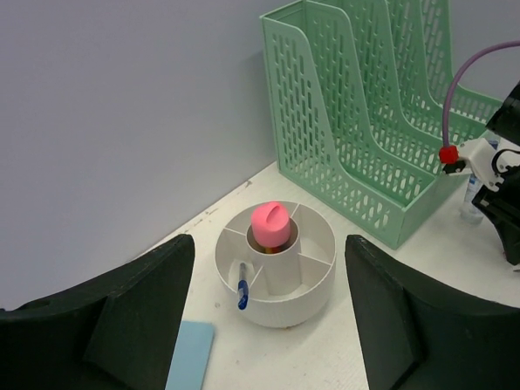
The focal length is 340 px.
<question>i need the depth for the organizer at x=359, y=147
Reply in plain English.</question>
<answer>Roughly 55.6 cm.</answer>
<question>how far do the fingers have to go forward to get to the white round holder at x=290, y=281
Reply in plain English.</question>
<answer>Still 11.0 cm.</answer>
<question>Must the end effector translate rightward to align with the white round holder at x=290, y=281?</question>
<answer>yes</answer>
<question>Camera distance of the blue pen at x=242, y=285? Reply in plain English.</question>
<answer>It's roughly 36.5 cm from the lens.</answer>
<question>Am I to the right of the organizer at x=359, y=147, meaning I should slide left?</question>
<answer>no</answer>
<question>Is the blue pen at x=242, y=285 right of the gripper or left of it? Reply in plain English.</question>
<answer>For the blue pen at x=242, y=285, it's left.</answer>
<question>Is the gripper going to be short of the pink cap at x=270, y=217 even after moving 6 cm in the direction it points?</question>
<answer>yes</answer>
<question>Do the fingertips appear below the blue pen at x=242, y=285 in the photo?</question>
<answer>No.</answer>
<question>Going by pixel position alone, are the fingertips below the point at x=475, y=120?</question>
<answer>Yes.</answer>
